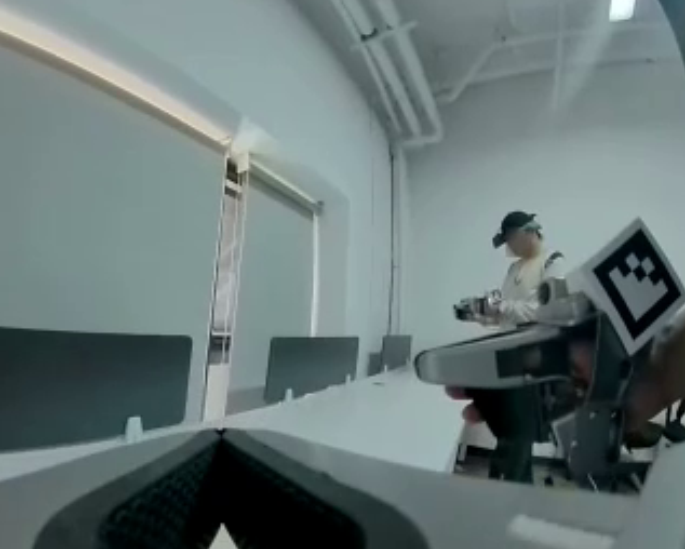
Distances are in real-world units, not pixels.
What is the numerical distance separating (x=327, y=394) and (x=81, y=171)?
126.3 centimetres

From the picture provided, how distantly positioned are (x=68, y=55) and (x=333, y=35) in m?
1.976

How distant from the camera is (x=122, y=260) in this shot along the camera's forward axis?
30.32 inches

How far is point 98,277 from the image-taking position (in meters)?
0.698

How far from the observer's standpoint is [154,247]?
2.878 ft

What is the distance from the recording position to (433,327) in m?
3.023

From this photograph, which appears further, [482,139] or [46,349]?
[482,139]

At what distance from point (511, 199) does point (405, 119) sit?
1.206 m

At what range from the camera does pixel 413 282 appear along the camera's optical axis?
3141 millimetres

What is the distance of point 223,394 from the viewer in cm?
121.0

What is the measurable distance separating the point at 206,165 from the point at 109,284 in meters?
0.593

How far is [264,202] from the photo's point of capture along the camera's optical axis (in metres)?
1.518

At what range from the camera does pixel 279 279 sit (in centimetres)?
161.4

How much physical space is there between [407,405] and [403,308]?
5.678 feet

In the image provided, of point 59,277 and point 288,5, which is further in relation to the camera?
point 288,5

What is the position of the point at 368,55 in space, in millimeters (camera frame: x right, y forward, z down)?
(267, 2146, -1528)

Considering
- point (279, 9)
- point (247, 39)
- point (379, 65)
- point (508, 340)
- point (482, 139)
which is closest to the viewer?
point (508, 340)

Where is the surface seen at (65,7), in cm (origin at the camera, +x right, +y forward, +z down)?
(-60.1, 46.5, -67.9)

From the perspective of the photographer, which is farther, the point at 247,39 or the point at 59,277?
the point at 247,39

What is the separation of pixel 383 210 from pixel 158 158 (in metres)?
2.176

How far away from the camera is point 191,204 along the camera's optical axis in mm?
1026

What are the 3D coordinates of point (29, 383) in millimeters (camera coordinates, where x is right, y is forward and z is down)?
(-542, 388, 208)

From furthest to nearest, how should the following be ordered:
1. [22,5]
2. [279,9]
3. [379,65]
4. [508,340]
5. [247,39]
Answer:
[379,65]
[279,9]
[247,39]
[22,5]
[508,340]
